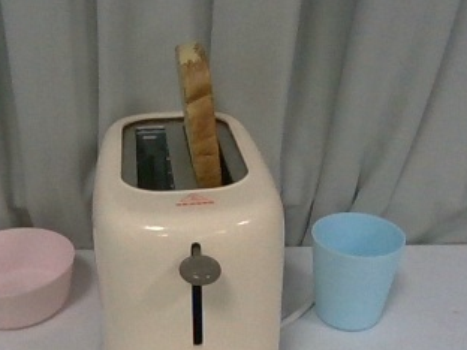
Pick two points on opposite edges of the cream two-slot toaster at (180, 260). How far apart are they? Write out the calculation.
Real span ≈ 12.2 cm
Edges: (96, 260), (282, 260)
Span in pixels = 282 - 96 = 186 px
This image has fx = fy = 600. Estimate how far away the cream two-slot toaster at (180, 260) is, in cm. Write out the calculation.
Depth = focal length × real span / span in pixels = 600 × 12.2 / 186 = 39.4 cm
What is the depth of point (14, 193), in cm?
60.0
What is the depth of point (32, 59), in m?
0.506
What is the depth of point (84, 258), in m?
0.637
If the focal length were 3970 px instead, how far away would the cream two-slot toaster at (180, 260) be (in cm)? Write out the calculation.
Depth = focal length × real span / span in pixels = 3970 × 12.2 / 186 = 260.4 cm
